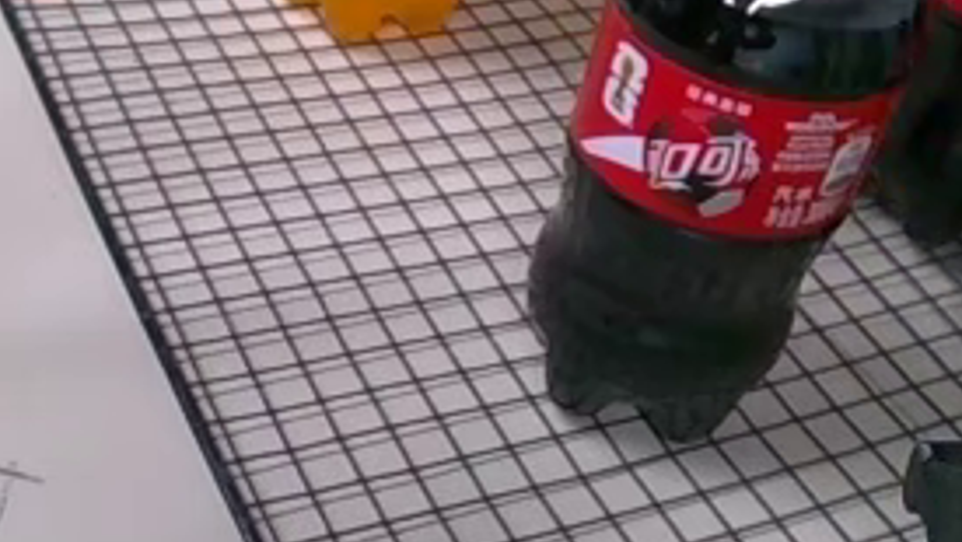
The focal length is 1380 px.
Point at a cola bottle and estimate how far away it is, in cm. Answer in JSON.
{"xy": [757, 36], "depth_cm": 25.6}
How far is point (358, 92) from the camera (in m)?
0.411
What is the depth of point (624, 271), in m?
0.300
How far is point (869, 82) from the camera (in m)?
0.261
